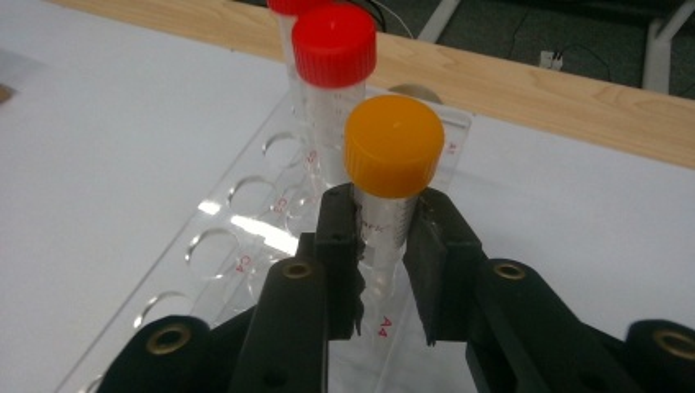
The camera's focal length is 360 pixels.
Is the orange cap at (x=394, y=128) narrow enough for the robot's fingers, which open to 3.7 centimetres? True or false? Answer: true
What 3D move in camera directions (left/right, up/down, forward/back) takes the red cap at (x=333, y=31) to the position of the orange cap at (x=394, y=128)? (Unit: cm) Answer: right: 1.1 centimetres, down: 2.7 centimetres, back: 2.2 centimetres
